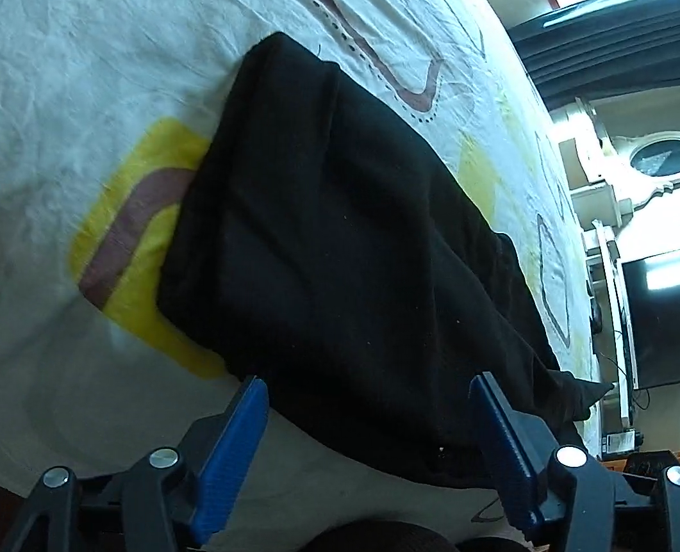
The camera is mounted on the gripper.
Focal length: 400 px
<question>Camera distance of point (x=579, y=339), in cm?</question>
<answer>79.8 centimetres</answer>
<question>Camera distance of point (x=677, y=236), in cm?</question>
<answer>203.5 centimetres</answer>
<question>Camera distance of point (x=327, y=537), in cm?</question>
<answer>21.7 centimetres</answer>
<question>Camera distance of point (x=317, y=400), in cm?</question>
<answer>14.3 centimetres</answer>
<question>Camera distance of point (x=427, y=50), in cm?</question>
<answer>39.3 centimetres</answer>
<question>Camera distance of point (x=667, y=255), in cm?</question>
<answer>187.1 centimetres</answer>
